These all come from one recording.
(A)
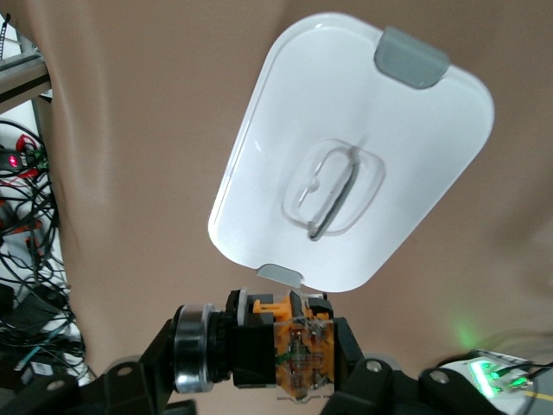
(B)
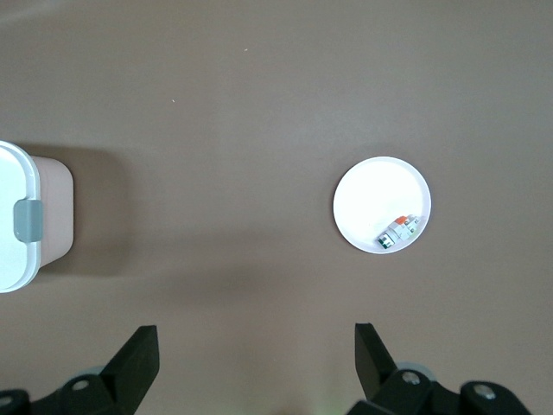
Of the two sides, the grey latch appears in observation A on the right.
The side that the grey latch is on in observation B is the left.
